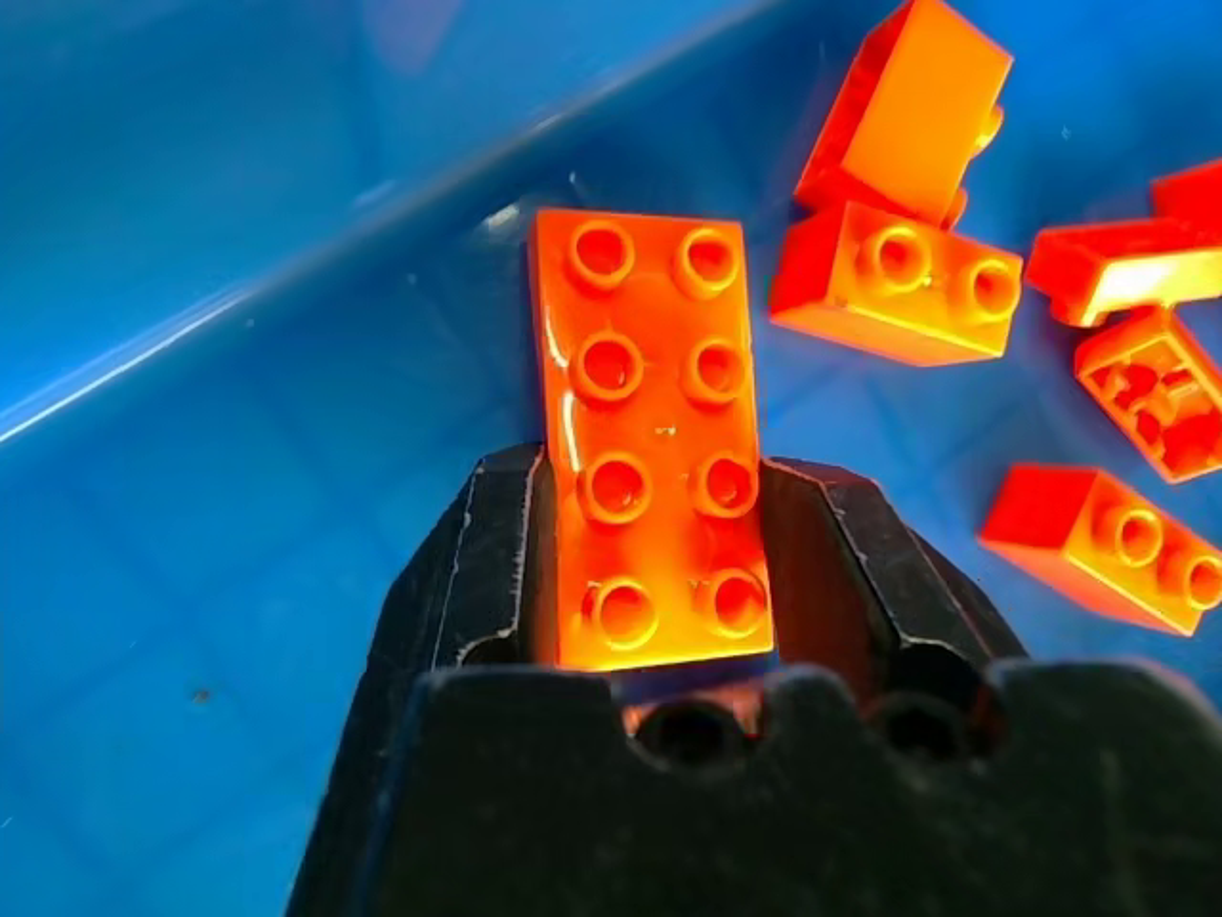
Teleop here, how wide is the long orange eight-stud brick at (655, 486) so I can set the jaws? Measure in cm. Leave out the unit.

3.2

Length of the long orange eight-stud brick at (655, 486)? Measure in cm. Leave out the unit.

6.6

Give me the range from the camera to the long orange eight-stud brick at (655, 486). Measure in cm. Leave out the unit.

11.1

